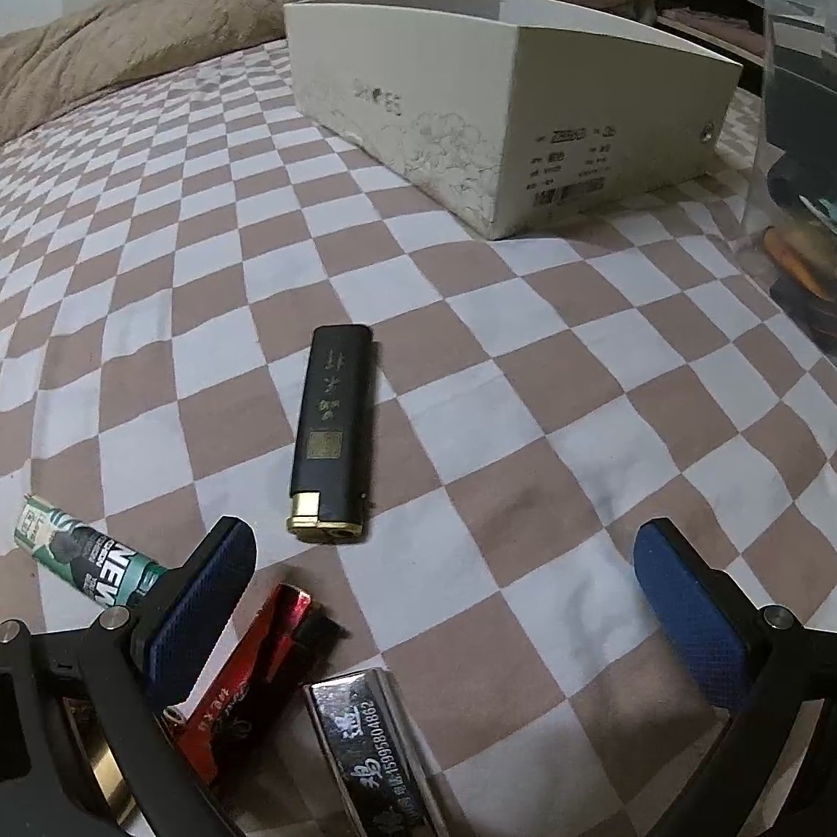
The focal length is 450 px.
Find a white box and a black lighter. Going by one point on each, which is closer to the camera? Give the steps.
White box: at (525, 111), depth ~ 17.1 cm
Black lighter: at (327, 484), depth ~ 12.8 cm
Depths: 12.8 < 17.1
Answer: black lighter
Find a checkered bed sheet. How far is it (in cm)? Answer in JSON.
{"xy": [142, 265], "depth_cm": 20.4}
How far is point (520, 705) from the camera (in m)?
0.098
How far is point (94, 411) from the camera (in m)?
0.145
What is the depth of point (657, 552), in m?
0.097
